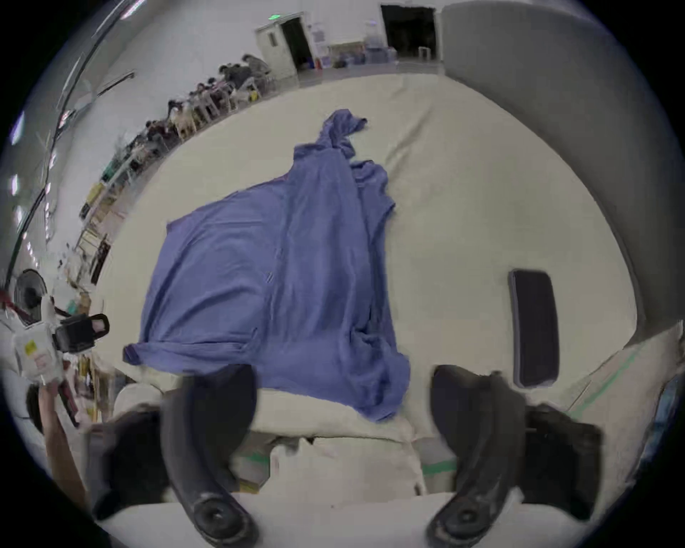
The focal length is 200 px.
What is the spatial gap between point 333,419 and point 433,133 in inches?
22.17

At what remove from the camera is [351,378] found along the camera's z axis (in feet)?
0.62

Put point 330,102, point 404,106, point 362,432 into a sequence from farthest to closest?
point 330,102 > point 404,106 > point 362,432

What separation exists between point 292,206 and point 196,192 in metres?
0.41

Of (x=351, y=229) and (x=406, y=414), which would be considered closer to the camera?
(x=406, y=414)

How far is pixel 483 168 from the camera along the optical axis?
29.5 cm

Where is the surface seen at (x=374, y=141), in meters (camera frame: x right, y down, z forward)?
(0.070, -0.294, 0.384)

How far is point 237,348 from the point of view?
0.757ft

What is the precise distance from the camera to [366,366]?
0.20m

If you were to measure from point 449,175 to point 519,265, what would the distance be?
0.19 meters

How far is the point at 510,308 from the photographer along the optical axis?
0.19 m

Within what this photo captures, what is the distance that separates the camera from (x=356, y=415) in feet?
0.58

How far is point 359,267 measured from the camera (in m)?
0.23

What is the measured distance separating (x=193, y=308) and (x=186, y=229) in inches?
9.40

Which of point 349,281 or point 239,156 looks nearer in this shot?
point 349,281

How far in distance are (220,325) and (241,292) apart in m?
0.06

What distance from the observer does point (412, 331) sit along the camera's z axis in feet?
0.69

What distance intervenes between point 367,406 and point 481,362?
13.4 cm

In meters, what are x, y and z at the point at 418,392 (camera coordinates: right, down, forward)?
(0.081, 0.125, 0.181)

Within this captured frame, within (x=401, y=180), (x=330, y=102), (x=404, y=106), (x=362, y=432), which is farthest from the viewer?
(x=330, y=102)

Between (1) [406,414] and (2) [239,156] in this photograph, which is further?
(2) [239,156]

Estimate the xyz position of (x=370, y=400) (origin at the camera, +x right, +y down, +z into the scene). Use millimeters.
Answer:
(28, 127, 178)

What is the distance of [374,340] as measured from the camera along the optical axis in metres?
0.21
